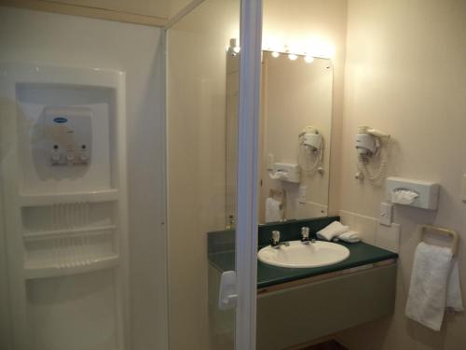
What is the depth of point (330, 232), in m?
2.320
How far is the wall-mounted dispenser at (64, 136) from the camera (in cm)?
152.8
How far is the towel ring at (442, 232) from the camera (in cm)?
180.2
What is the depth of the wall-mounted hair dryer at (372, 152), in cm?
214.6
